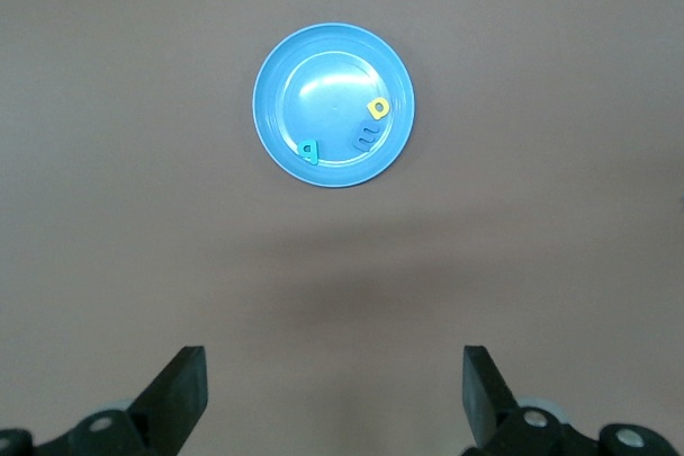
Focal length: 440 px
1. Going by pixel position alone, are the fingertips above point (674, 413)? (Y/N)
Y
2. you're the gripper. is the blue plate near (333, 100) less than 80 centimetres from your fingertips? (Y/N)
Y
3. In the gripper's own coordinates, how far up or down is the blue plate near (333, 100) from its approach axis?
up by 14.1 centimetres
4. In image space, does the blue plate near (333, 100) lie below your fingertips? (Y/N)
N
